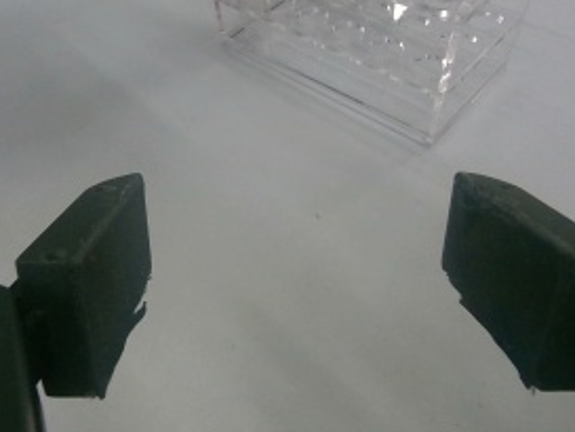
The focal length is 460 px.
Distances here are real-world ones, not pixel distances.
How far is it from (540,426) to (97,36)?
0.33m

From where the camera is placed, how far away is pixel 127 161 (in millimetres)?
239

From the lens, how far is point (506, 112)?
0.24 m

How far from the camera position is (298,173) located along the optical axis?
22.8cm

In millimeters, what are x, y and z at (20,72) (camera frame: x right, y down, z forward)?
(-176, -94, 290)

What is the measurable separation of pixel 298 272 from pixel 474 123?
126 mm

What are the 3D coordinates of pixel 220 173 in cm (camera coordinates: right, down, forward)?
(-3.4, -2.1, 23.1)

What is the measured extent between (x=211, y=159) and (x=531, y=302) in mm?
182

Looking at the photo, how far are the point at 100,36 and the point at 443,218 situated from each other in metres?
0.26

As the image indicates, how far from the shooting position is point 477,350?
174 millimetres

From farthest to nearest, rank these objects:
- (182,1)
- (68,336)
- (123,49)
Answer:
(182,1) → (123,49) → (68,336)

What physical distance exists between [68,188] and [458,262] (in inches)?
7.87

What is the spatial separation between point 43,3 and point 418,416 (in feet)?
1.23

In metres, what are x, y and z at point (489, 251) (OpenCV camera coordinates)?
(0.039, 0.007, 0.090)

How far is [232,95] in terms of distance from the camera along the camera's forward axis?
26.5 cm

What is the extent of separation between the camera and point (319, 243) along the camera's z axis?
205 millimetres

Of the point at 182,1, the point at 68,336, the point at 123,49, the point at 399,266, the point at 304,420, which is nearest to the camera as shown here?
the point at 68,336

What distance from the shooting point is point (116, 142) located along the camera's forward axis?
0.814 ft

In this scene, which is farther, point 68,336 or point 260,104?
point 260,104

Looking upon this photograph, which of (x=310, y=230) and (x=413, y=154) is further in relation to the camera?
(x=413, y=154)

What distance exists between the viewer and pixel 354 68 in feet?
0.78

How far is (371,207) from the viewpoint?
0.702 feet
